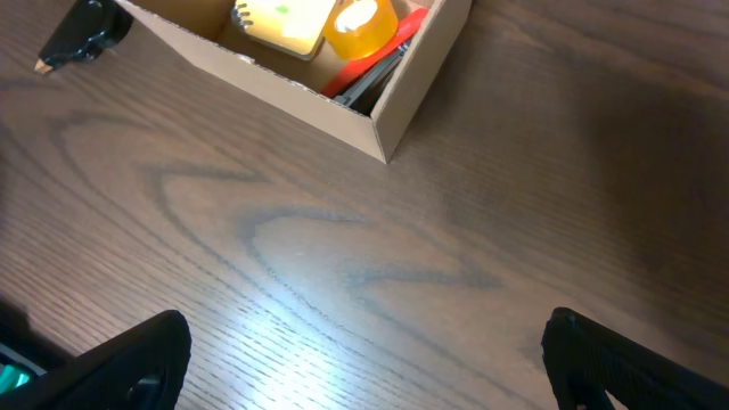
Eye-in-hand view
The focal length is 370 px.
- Identify the one closer to the camera: the spot at pixel (605, 252) or the spot at pixel (232, 18).
- The spot at pixel (605, 252).
- Please tell me the depth of the spot at pixel (497, 50) as seen from the camera. [cm] Round it. Write numbers in words.
- Twenty-nine centimetres.
- Need depth of the spot at pixel (311, 218) from the camera. [cm] Round it. Write numbers in words.
- Twenty-nine centimetres.
- What distance is the spot at pixel (144, 100) from the camera at, in cm? Round it. Write numbers in words.
- Thirty-two centimetres.
- Distance of the spot at pixel (370, 180) from the lens, in cm? Round it. Write numbers in words.
- Twenty-nine centimetres.
- The spot at pixel (508, 22) is how far from the camera, in cm? Round it. Write numbers in words.
- Twenty-nine centimetres.
- Roughly how far is the spot at pixel (605, 252) from the spot at pixel (497, 50) in the actual scene, in cm? Round it. Write numbers in words.
- Seventeen centimetres.
- What is the direct line distance between the spot at pixel (144, 100) and the spot at pixel (232, 18), in cm? Round it. Write numbers in words.
- Eleven centimetres.
